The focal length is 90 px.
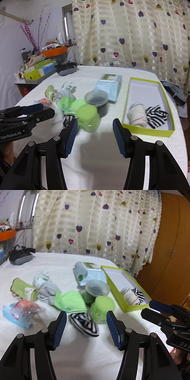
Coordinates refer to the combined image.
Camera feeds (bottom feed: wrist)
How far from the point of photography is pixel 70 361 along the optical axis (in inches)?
4.82

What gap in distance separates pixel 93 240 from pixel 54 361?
2.835ft

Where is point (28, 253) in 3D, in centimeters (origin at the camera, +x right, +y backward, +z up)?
(-36.5, -37.8, 18.1)

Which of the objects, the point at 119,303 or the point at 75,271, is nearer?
the point at 119,303

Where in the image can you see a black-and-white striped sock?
(139, 296)

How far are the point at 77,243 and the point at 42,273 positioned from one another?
2.049 ft

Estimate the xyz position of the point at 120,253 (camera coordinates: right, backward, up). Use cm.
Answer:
(30.1, -97.1, 36.5)

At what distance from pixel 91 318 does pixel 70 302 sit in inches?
3.13

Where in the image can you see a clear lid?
[95, 291]

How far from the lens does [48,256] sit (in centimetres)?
49.1

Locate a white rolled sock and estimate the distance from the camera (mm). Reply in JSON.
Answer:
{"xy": [129, 296], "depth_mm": 284}

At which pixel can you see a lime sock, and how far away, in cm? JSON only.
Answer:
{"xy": [21, 288], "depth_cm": 18.5}

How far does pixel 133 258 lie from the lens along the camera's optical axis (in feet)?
3.467

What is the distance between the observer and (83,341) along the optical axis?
169 mm

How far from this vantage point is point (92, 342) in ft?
0.566

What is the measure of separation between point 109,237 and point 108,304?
2.543 feet

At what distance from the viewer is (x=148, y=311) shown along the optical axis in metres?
0.123

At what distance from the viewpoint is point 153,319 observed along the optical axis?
0.112m

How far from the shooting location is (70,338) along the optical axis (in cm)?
16.7

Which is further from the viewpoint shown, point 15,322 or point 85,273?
point 85,273

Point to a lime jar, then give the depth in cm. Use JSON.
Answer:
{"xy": [102, 308], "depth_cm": 19.1}

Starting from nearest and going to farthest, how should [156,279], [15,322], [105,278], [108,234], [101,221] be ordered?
[15,322] < [105,278] < [101,221] < [108,234] < [156,279]

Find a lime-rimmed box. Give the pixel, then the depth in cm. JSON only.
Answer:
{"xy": [136, 308], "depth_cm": 28.3}
